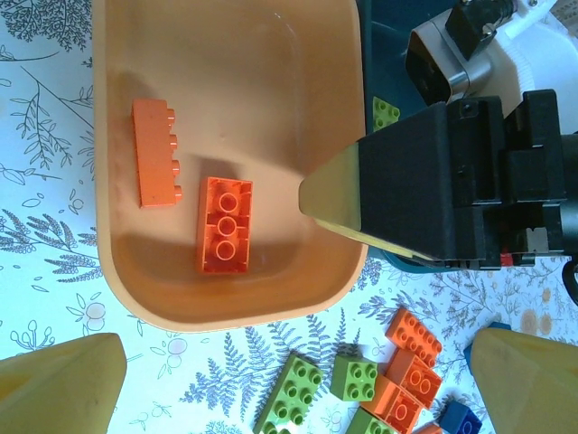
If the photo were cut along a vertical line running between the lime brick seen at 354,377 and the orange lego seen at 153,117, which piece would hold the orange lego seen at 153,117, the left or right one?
Left.
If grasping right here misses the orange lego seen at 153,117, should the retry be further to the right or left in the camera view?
Left.
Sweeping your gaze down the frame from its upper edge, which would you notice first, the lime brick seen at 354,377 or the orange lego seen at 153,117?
The orange lego.
